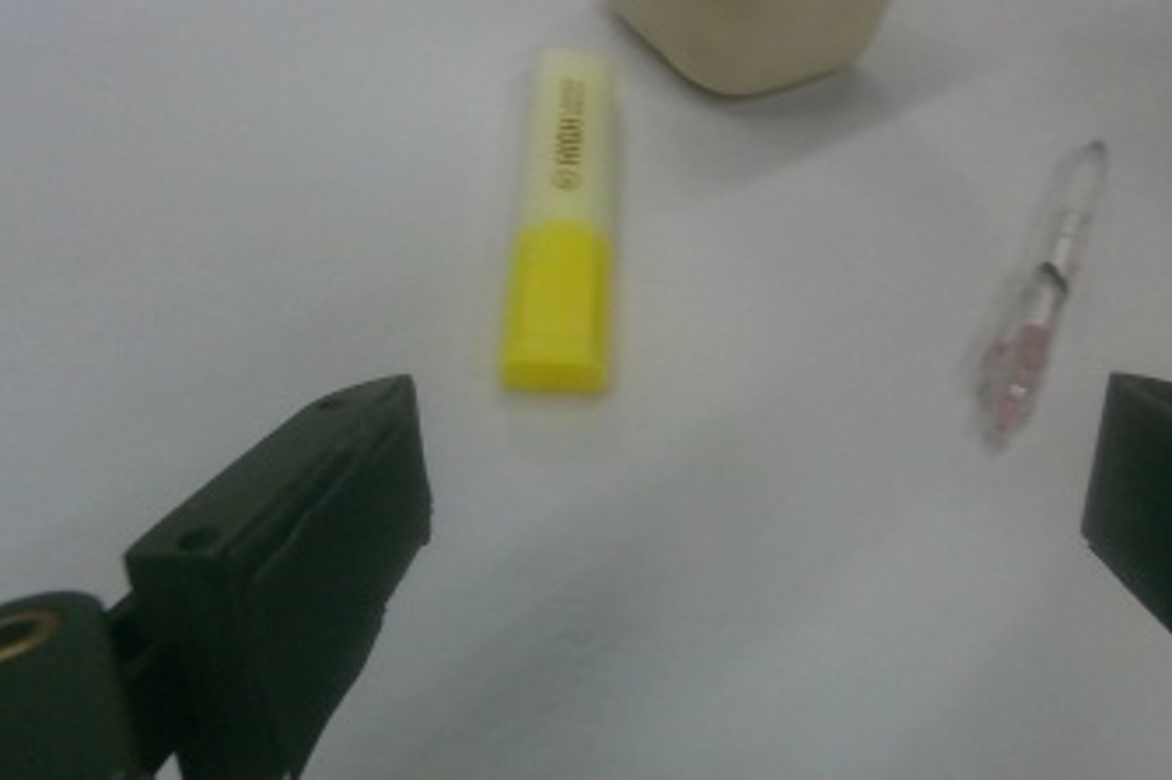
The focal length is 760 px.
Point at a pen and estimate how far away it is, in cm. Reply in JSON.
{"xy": [1012, 362], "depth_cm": 19.6}
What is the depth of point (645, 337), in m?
0.189
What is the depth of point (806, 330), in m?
0.201
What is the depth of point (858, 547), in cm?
16.7
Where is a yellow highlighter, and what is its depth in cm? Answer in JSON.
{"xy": [554, 341], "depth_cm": 16.8}
